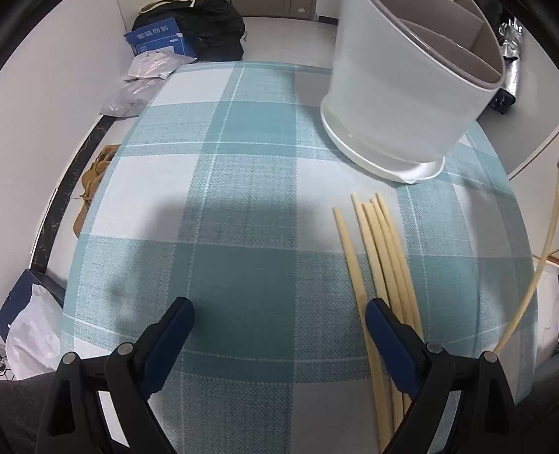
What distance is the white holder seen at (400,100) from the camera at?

It's roughly 9.3 centimeters from the lens.

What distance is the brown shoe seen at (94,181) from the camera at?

It's roughly 51.8 centimeters from the lens.

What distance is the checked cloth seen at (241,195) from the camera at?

It's roughly 13.9 centimeters from the lens.

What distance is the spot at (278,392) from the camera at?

It's roughly 9.3 centimeters from the lens.

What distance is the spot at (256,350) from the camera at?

It's roughly 10.2 centimeters from the lens.

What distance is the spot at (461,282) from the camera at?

It's roughly 12.1 centimeters from the lens.

